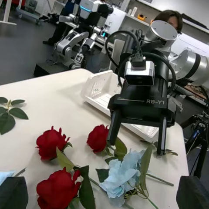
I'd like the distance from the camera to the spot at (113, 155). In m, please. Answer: 0.534
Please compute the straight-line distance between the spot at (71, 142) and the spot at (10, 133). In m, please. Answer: 0.164
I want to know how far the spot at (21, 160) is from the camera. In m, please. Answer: 0.390
